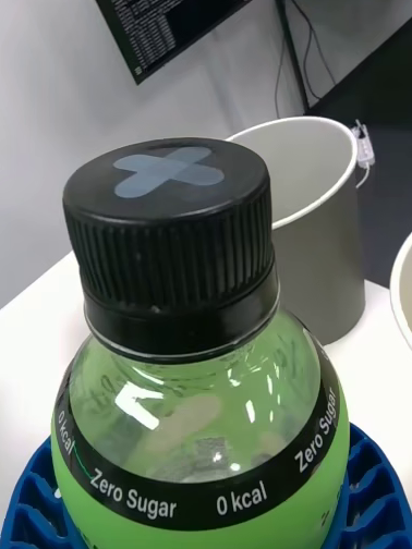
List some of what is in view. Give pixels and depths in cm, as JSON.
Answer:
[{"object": "bottle", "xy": [198, 405], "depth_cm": 8.5}, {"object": "gray bin", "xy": [315, 208], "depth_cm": 38.4}]

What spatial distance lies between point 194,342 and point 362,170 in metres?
2.072

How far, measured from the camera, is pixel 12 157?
5.288 feet

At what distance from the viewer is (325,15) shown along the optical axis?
238.2 cm

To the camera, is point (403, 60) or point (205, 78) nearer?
point (205, 78)

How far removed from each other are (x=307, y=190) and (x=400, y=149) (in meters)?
1.651

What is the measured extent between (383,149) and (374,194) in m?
0.340

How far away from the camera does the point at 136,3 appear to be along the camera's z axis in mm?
1422

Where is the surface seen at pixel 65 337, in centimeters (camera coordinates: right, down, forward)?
(-25.4, 11.4, 77.8)

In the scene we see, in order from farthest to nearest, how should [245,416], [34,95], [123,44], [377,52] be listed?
[377,52]
[34,95]
[123,44]
[245,416]

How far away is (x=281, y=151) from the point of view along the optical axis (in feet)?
1.786

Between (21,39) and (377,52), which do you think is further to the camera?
(377,52)

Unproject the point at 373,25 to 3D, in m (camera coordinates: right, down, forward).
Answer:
(1.049, -1.564, 2.657)

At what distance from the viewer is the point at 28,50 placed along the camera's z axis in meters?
1.531

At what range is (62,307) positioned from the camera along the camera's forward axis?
2.773 feet

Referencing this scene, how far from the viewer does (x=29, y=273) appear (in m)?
1.804

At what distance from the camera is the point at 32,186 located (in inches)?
66.58

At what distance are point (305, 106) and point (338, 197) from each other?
236.1 cm
